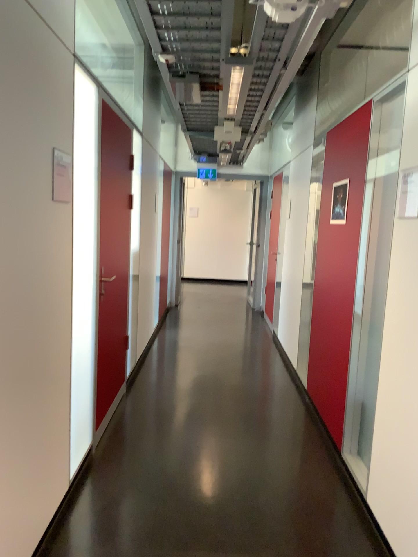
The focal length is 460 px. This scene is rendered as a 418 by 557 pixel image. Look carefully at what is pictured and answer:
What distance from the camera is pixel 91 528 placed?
214 centimetres

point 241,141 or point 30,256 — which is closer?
point 30,256

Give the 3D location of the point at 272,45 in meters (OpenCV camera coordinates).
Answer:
(0.30, -1.12, 2.23)

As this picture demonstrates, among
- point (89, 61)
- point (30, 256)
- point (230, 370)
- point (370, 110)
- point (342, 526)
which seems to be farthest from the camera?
point (230, 370)

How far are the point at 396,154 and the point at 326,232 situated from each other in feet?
4.03

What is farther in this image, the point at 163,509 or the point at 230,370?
the point at 230,370

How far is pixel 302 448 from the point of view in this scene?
3035mm

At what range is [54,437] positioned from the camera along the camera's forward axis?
2.09 meters

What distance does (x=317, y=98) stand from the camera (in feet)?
13.8

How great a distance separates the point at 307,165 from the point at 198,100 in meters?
1.60

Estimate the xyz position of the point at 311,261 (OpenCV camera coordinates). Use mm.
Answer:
(854, -133, 3893)

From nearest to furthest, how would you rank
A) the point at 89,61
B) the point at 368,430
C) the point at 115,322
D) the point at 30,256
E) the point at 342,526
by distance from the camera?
the point at 30,256, the point at 342,526, the point at 368,430, the point at 115,322, the point at 89,61

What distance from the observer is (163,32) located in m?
2.18

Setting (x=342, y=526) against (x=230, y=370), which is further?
(x=230, y=370)

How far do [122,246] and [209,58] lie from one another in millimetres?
1430

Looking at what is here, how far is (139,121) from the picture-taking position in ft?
15.1

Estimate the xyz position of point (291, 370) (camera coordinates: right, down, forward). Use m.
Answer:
(0.81, 0.92, 4.56)

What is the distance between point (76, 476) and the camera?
250 centimetres

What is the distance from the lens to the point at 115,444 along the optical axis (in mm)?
2979

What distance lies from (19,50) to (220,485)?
226 cm

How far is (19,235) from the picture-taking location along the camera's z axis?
1581 mm

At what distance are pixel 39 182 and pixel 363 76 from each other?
3.28 metres

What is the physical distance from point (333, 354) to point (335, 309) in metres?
0.31
